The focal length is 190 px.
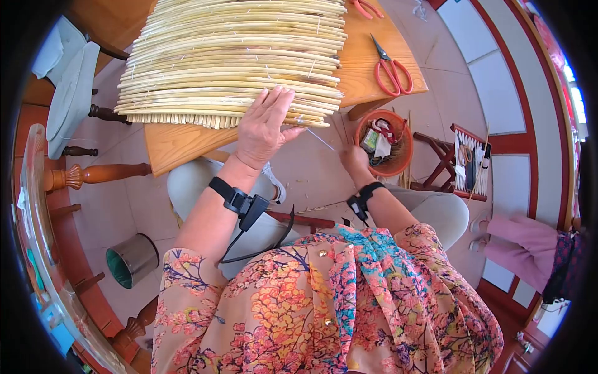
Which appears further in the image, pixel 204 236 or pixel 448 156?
pixel 448 156

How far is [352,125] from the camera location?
78.2cm

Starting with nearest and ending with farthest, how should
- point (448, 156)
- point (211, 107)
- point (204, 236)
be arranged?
point (204, 236), point (211, 107), point (448, 156)

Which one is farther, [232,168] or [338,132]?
[338,132]

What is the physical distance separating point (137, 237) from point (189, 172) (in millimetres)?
869

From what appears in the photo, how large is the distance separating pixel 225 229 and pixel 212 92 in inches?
9.45

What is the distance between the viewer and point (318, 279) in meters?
0.204

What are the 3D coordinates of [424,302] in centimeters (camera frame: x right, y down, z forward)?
(13.7, 12.9, 14.8)

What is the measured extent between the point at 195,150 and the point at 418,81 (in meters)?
0.490

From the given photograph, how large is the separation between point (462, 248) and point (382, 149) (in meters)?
1.039

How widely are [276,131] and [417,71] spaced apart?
355 mm

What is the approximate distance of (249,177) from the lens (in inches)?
12.14

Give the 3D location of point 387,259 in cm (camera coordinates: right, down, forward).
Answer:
(10.8, 9.2, 20.7)

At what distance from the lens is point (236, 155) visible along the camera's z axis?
0.307 meters

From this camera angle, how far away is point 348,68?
30.8 cm

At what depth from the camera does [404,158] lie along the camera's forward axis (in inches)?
28.74

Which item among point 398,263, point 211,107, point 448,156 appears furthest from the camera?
point 448,156

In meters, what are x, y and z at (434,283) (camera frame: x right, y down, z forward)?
(0.163, 0.121, 0.167)

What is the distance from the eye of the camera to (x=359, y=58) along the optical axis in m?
0.312

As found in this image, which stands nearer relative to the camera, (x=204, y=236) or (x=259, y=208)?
(x=204, y=236)

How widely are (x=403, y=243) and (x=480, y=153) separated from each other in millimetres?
684

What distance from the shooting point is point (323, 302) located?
0.179 metres

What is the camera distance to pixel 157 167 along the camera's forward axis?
0.312 metres
